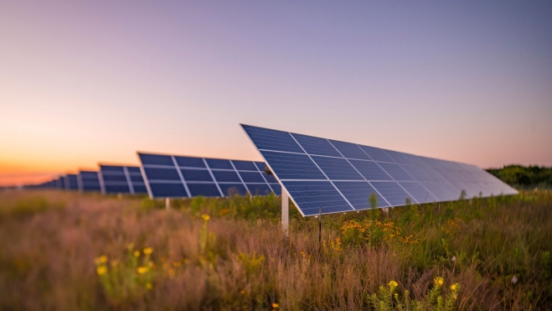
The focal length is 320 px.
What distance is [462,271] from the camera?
16.4 ft

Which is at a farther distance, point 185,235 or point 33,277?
point 185,235

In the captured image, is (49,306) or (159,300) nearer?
(49,306)

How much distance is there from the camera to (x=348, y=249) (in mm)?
5961

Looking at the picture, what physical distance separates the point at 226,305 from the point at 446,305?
2.56 metres

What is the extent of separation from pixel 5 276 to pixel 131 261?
1.21 metres

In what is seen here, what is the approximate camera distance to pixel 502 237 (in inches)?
281

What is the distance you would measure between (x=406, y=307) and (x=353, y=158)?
8278 mm

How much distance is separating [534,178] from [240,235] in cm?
3681

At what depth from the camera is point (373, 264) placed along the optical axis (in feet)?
16.4

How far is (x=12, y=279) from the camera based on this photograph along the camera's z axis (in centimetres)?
247

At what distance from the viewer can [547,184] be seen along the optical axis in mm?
27766

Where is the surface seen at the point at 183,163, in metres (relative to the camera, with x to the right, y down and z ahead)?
(-4.32, 0.39, 14.94)

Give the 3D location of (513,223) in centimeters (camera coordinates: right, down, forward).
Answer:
(644, 184, 864)

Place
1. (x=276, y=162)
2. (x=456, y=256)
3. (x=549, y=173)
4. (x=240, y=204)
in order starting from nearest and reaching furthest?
(x=456, y=256)
(x=276, y=162)
(x=240, y=204)
(x=549, y=173)

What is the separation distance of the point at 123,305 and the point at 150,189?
8.55 m

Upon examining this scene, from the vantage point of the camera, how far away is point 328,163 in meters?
9.90

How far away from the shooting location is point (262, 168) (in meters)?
18.7

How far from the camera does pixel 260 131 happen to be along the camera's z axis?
29.5 feet

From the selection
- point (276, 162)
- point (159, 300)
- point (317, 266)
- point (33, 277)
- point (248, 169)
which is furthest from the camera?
point (248, 169)

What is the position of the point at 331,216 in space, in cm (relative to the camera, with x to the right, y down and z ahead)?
(143, 158, 827)

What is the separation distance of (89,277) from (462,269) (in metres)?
5.16
